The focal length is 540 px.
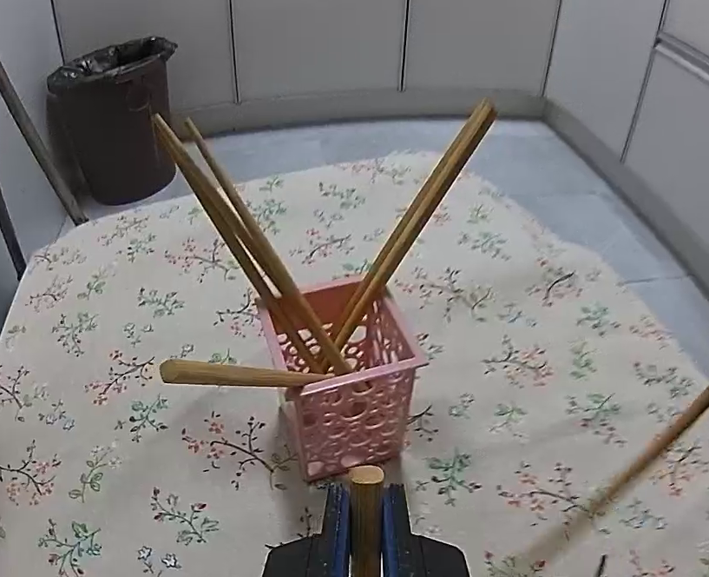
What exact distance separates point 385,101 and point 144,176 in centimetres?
62.4

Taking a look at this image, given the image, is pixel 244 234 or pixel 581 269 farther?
pixel 581 269

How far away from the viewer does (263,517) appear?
307 millimetres

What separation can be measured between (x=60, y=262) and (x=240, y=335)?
0.816 feet

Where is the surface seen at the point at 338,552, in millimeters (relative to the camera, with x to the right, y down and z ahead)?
(-3, 48, 91)

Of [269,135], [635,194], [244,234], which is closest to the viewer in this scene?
[244,234]

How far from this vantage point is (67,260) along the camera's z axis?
50.2 centimetres

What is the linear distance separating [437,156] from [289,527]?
18.34 inches

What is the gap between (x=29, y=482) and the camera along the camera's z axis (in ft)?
1.03

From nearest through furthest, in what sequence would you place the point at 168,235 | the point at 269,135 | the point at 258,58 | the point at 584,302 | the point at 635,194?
the point at 584,302, the point at 168,235, the point at 635,194, the point at 258,58, the point at 269,135

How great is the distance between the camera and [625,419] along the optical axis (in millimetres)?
363

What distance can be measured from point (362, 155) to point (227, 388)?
0.92m

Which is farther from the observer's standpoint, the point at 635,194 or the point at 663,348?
the point at 635,194

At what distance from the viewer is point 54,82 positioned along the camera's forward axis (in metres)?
0.88

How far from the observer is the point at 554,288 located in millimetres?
471

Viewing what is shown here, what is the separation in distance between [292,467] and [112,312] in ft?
0.73

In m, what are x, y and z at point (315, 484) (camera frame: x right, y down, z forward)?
(-0.026, 0.125, 0.327)

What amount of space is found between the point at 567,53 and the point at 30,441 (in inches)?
53.96

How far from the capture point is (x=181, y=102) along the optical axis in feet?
3.92

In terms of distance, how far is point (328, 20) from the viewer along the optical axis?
113.8 cm

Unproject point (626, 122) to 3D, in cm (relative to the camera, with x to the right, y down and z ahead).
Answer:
(59.0, -38.6, 104.1)

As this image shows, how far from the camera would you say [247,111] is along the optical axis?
4.114 feet

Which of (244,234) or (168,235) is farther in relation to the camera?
(168,235)
